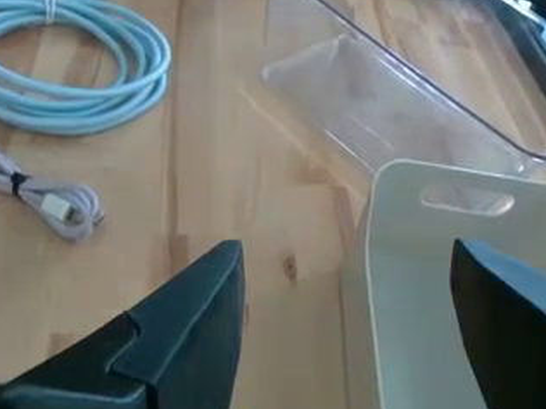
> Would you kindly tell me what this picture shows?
The picture shows two dark gripper fingers above a wooden surface with coiled cables, a white bin and a clear plastic container.
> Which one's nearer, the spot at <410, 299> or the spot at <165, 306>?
the spot at <165, 306>
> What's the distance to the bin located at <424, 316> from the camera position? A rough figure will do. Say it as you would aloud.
three hundred thirty-four millimetres
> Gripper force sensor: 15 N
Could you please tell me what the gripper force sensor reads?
The gripper force sensor reads 15 N.
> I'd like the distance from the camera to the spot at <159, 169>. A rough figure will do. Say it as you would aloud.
three hundred sixty-eight millimetres
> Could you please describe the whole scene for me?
A wooden surface holds a coiled light blue cable and a smaller bundled white cable on the left. On the right are a white bin with a handle slot and a clear plastic container behind it. Two dark gripper fingers reach in from the bottom and the right edge of the view.
